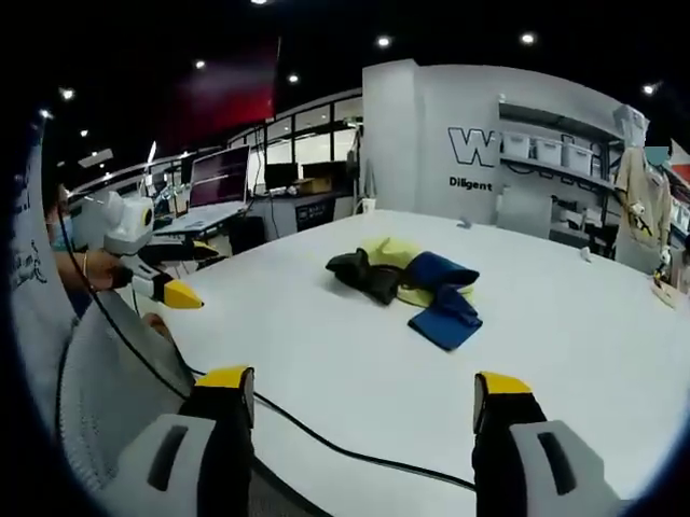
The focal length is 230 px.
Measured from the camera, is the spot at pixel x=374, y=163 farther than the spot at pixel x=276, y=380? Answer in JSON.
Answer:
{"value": true}
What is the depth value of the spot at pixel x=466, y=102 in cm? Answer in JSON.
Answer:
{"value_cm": 197.9}
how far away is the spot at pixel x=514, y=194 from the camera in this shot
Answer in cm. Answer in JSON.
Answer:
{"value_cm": 151.2}
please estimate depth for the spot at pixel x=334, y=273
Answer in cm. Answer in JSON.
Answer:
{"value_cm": 50.1}
